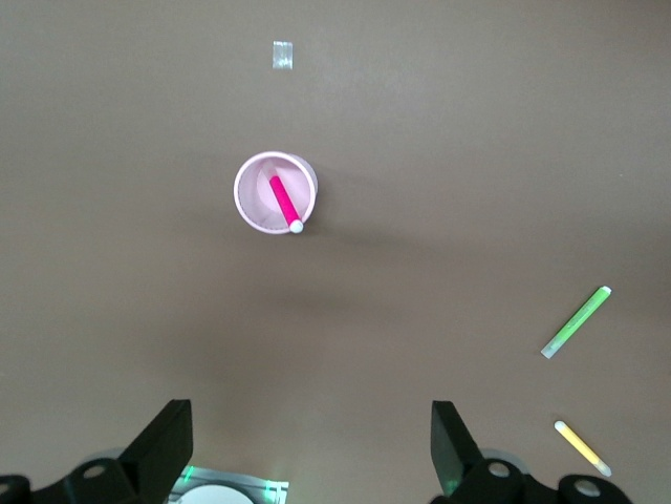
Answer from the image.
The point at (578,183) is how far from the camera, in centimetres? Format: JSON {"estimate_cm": 53.6}
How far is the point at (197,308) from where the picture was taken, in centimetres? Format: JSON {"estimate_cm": 59.6}
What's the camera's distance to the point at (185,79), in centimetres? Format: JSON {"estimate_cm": 51.0}
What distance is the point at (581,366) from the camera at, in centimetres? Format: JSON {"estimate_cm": 61.1}
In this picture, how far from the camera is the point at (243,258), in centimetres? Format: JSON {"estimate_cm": 57.4}
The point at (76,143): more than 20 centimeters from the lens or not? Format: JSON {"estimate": true}
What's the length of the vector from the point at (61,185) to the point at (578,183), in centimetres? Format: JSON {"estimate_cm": 69.7}
